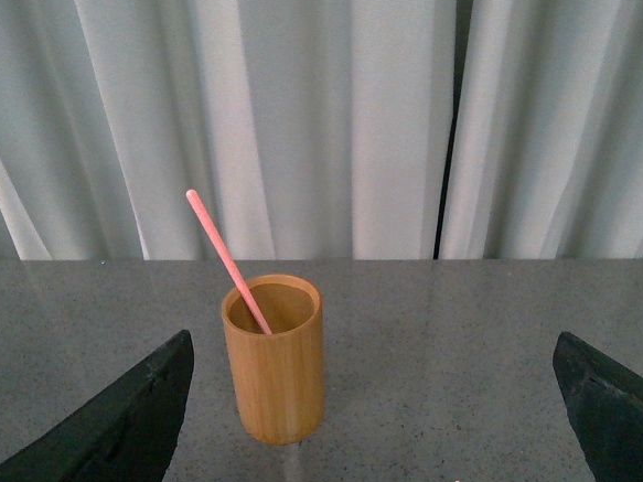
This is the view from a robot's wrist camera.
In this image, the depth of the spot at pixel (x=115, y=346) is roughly 50 centimetres.
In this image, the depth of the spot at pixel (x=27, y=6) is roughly 53 centimetres.
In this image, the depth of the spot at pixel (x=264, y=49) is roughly 50 centimetres.
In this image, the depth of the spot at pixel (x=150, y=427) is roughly 8 centimetres.
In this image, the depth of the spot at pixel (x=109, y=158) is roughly 62 centimetres.
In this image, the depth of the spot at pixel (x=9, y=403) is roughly 43 centimetres.
